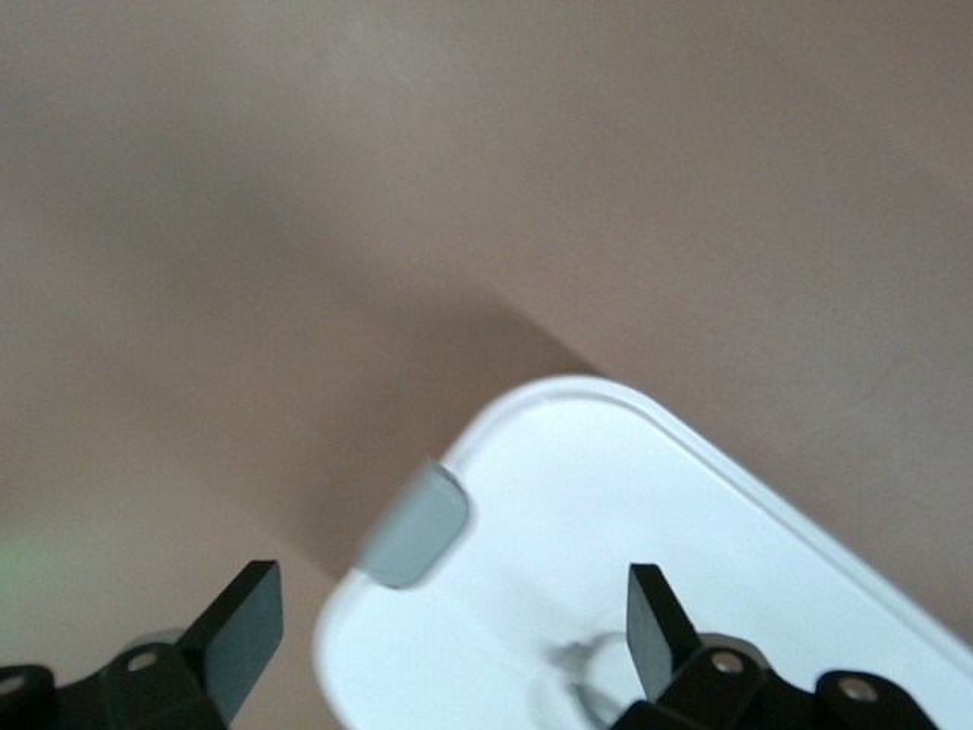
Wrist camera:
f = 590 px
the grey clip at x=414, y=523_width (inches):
1.4
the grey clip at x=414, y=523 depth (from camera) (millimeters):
273
